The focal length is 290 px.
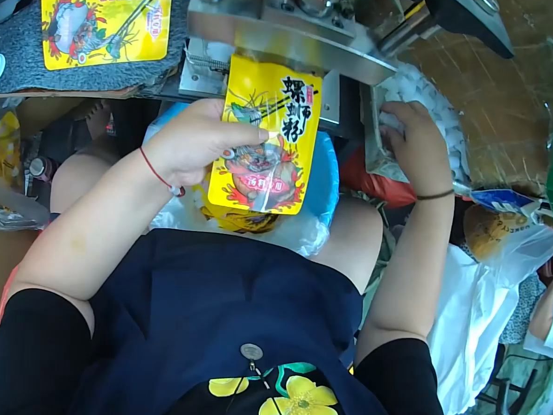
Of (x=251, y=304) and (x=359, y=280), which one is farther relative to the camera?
(x=359, y=280)

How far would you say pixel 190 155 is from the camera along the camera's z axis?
262mm

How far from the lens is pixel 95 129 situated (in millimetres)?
766

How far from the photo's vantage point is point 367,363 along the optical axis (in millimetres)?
341

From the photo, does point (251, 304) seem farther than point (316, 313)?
No

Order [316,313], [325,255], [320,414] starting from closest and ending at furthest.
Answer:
[320,414] < [316,313] < [325,255]

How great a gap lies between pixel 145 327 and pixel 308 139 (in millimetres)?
288

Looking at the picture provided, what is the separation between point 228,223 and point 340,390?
1.582ft

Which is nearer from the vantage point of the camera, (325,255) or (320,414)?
(320,414)

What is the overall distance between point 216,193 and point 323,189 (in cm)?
30.3

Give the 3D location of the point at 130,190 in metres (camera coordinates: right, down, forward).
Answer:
(-0.137, -0.017, 0.248)

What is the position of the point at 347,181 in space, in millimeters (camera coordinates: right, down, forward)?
(258, -95, 1018)

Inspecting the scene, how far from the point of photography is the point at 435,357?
2.229 feet

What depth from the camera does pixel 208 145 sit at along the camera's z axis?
0.267 m

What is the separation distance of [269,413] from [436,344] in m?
0.717

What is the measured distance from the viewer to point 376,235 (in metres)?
0.605

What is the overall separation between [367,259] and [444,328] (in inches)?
16.46

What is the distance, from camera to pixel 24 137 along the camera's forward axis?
0.744 meters

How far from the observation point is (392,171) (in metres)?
0.387

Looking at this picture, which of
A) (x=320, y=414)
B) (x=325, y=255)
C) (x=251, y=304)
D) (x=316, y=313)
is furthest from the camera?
(x=325, y=255)

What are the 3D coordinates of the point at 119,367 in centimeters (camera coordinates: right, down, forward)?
(-13.7, 14.8, 20.6)

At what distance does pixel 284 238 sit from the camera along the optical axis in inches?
22.97

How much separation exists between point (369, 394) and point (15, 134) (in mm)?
967
